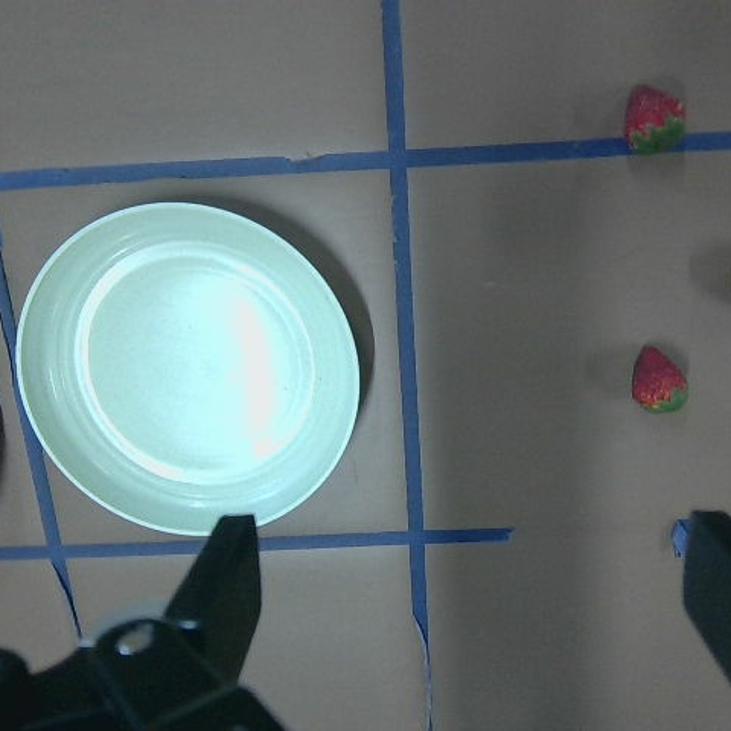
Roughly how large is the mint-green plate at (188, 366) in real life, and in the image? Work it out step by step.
Physical size ≈ 19.8 cm
Opposite edges: (36, 278), (338, 459)
Size in the image = sqrt((338 - 36)^2 + (459 - 278)^2) = 352 px
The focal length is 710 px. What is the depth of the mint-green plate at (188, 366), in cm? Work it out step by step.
Distance from the camera = focal length * physical size / size in the image = 710 * 19.8 / 352 = 39.9 cm
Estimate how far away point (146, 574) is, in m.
0.474
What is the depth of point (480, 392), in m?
0.437
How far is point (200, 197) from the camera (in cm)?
40.5
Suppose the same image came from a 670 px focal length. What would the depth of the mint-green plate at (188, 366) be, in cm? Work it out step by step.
Distance from the camera = focal length * physical size / size in the image = 670 * 19.8 / 352 = 37.7 cm
